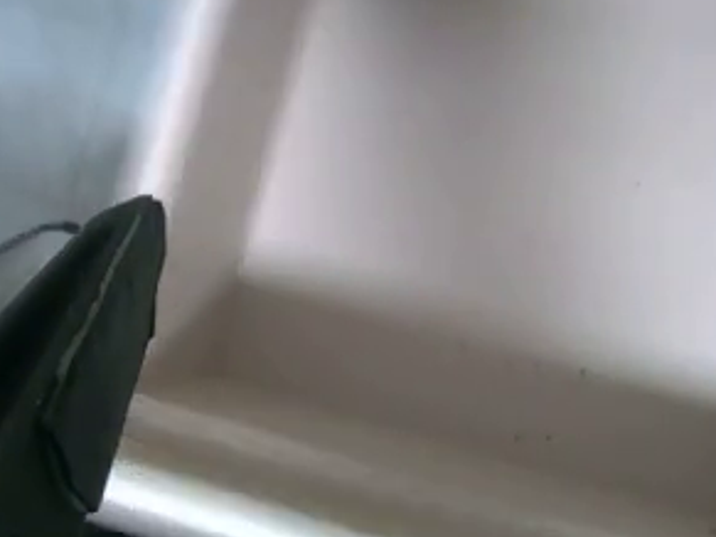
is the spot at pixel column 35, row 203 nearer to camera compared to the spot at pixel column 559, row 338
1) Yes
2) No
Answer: 2)
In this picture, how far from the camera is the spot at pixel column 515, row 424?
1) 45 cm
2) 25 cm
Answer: 1)
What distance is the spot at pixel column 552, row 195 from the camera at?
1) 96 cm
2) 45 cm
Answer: 2)
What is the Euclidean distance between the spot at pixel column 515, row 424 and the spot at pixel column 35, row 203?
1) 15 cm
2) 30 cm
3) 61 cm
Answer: 3)
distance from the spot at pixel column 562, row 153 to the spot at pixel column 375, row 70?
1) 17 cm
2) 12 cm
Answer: 2)
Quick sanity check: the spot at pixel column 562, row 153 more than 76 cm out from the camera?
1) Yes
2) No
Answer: 2)
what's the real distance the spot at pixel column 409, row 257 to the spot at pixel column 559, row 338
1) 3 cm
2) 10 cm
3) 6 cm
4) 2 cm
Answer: 2)
